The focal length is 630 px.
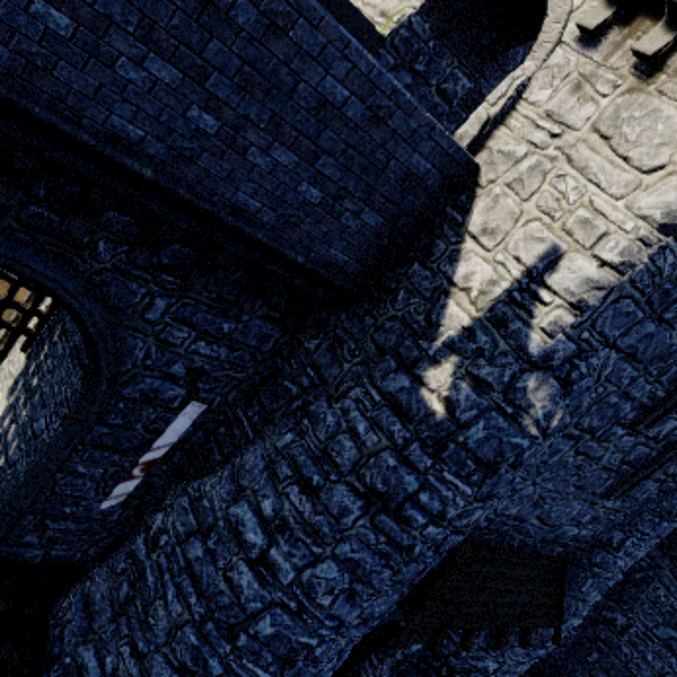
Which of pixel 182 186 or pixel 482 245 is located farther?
pixel 482 245

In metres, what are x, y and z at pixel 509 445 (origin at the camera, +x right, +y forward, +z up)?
(2.13, 8.55, -1.40)

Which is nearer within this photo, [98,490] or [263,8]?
[263,8]

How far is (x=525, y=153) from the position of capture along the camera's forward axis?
9258 millimetres

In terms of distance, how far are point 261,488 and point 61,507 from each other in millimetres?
4399

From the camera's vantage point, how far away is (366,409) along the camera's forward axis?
9280 mm

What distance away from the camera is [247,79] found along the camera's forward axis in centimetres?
697

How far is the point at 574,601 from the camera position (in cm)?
1536

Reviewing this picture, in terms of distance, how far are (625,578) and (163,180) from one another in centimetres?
2038

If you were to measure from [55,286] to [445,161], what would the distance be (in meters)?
5.63

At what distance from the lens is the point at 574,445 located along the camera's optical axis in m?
10.6

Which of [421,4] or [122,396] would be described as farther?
[421,4]

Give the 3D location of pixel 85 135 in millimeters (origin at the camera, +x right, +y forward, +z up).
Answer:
(-2748, 6424, 2173)

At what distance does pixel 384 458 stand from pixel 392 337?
6.21 ft

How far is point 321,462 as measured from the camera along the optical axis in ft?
30.5

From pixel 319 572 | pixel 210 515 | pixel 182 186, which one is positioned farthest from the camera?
pixel 210 515

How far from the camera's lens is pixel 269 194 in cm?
812

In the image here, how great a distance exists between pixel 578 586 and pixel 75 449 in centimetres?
1167

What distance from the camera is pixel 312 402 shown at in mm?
10286

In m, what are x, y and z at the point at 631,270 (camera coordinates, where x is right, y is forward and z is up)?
(3.35, 8.02, 0.78)

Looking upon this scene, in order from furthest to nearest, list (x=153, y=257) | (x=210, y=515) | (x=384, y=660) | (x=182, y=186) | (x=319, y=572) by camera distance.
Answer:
(x=384, y=660)
(x=210, y=515)
(x=319, y=572)
(x=153, y=257)
(x=182, y=186)

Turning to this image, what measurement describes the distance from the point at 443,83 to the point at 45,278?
28.7ft

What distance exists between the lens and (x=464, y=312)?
907 centimetres
